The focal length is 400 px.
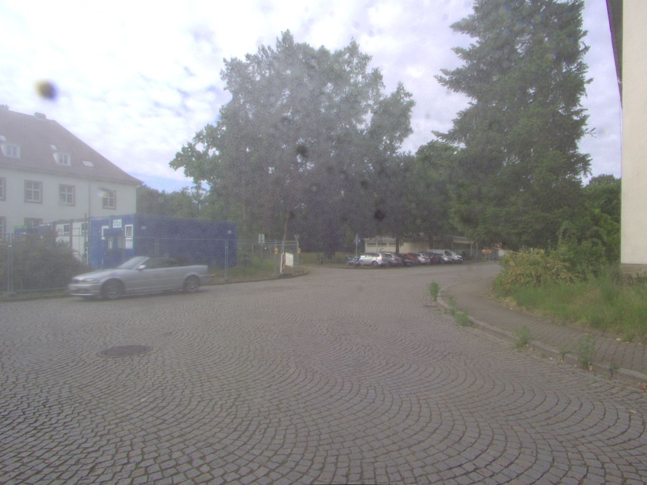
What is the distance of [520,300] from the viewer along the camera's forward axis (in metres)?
10.1

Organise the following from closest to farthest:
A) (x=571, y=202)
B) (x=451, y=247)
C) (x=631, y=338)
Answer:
1. (x=631, y=338)
2. (x=571, y=202)
3. (x=451, y=247)

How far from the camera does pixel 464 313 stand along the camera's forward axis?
8835 mm

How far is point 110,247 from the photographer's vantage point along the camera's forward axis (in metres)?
20.5

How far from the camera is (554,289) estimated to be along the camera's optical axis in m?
10.1

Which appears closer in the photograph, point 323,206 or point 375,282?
point 375,282

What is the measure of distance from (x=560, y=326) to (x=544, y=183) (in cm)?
711

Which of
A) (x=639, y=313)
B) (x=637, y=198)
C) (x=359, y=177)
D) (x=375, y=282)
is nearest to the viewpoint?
(x=639, y=313)

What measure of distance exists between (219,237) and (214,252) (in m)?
0.88

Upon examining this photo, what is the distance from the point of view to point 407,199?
5053 cm

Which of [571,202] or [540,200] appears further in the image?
[540,200]

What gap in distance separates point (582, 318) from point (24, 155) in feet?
170

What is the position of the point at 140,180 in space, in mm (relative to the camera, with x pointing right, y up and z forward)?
(-22706, 7468, 51029)

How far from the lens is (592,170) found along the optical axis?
17.8 meters

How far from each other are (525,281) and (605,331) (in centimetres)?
470

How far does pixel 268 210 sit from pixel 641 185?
3156 cm

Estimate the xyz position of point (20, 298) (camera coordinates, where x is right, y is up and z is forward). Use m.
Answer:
(-9.73, -1.74, 13.40)

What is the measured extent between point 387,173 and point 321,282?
38.5m

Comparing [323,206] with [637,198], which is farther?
[323,206]

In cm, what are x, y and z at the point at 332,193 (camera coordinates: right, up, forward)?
(94, 450, 3789)

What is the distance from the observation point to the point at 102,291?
12367 millimetres

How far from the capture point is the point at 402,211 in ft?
174

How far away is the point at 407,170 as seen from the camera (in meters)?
52.9
